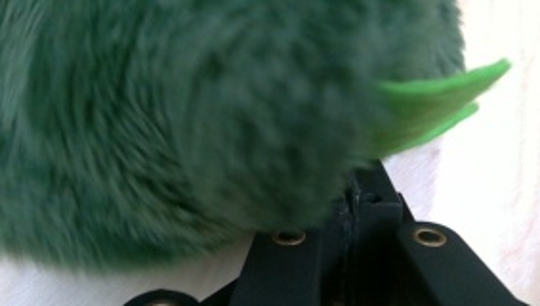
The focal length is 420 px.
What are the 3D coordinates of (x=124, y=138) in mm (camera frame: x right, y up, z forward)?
(-27, 3, 80)

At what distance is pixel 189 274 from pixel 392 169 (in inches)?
2.56

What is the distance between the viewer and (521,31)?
14.5 cm

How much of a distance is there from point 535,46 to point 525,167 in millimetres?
49

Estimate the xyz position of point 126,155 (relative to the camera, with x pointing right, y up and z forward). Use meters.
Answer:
(-0.027, -0.001, 0.081)

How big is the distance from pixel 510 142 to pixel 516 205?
0.021m

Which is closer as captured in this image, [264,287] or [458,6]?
[264,287]

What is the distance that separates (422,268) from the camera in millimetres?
63

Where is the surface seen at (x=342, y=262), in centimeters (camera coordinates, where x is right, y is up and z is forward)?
(1.4, -2.1, 7.8)

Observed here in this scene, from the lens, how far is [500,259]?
11.4 cm

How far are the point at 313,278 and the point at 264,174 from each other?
0.019 meters

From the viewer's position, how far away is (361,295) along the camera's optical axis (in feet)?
0.259

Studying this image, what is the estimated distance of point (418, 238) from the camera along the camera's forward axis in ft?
0.236

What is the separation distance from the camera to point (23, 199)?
85mm

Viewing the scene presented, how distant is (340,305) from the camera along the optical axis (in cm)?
7.9

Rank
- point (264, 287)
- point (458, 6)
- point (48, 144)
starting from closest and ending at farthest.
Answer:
point (264, 287), point (48, 144), point (458, 6)

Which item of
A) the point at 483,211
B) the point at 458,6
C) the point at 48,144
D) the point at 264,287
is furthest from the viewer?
the point at 458,6

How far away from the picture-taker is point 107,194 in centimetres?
8.4

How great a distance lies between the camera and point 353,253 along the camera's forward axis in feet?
0.255

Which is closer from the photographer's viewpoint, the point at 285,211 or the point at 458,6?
the point at 285,211

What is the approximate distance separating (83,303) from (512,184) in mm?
121

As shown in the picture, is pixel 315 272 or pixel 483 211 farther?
pixel 483 211
